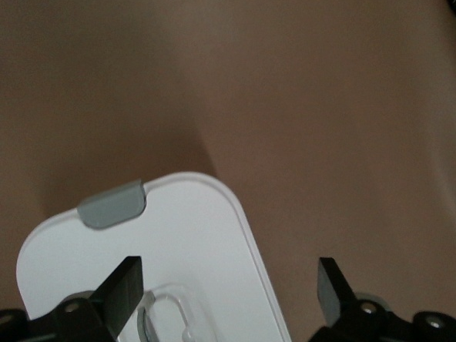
<question>Where is the white lid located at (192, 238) left-right relative to the gripper fingers, and how far? Use mm. Say it as you would aloud.</question>
<answer>Left forty-five millimetres.</answer>
<question>What's the vertical misalignment between the gripper heading and the grey clip located at (119, 205), seen in the wrist cam? Use mm. Say it as you would aloud.</question>
<answer>Up nine millimetres.</answer>
<question>What lateral correction lines the TCP up with the grey clip located at (119, 205)? Use mm. Say it as you would aloud.</question>
<answer>Left one hundred fourteen millimetres.</answer>
